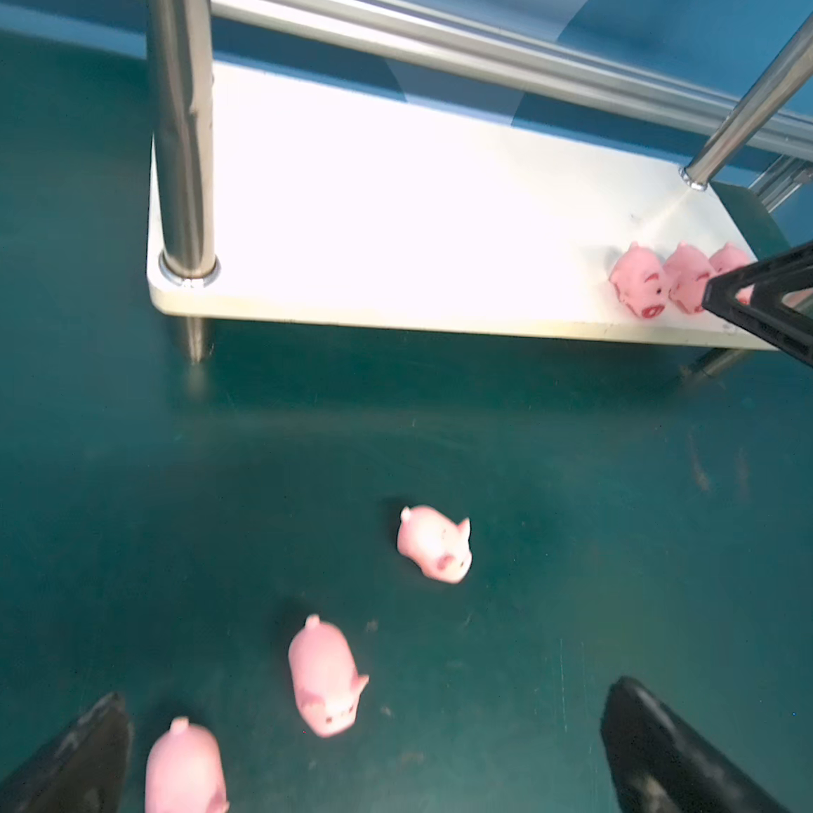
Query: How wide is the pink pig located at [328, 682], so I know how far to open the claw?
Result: It measures about 3.0 cm.
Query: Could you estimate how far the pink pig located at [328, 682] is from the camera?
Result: The camera is 21.8 cm from the pink pig located at [328, 682].
